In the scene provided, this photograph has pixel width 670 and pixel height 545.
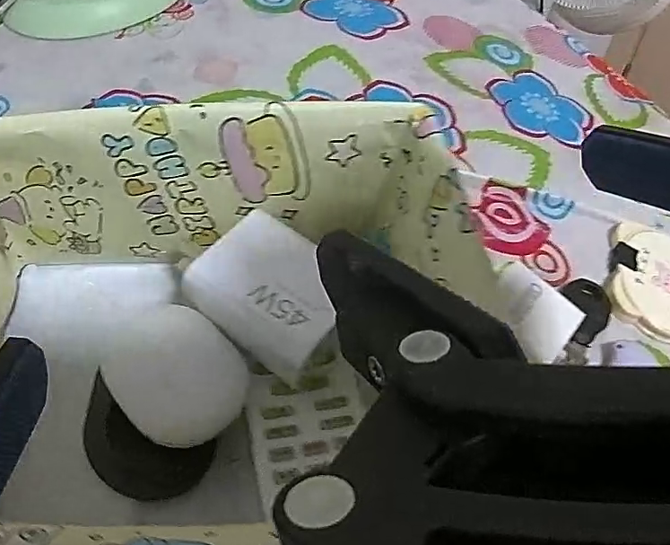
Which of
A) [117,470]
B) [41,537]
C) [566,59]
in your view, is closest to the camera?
[41,537]

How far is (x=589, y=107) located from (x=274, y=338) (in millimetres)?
323

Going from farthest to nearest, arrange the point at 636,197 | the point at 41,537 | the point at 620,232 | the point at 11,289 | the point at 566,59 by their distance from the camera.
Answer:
the point at 566,59 → the point at 620,232 → the point at 11,289 → the point at 636,197 → the point at 41,537

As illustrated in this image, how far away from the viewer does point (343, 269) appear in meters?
0.104

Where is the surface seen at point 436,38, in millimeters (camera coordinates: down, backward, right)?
(-179, -402, 85)

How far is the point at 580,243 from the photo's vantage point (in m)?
0.301

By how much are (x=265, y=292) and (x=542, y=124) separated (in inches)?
10.22

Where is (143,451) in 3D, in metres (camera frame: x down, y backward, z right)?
(0.067, -0.185, -0.067)

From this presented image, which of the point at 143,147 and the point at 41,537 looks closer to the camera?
the point at 41,537

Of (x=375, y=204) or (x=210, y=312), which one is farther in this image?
(x=375, y=204)

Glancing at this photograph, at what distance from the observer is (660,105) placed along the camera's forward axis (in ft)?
3.930

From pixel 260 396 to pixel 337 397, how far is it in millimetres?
29

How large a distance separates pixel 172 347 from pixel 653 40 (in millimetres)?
1390

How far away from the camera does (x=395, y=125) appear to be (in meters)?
0.202

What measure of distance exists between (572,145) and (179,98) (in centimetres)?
26.6

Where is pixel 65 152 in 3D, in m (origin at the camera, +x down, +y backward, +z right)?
(-0.043, -0.183, -0.099)

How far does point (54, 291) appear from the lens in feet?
0.766

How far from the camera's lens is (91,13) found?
35.8 cm

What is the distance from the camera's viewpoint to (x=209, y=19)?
1.266 ft

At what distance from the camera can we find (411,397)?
6.9 cm

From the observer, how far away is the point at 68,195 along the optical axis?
0.200m

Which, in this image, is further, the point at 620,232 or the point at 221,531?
the point at 620,232

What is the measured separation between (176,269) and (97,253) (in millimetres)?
37
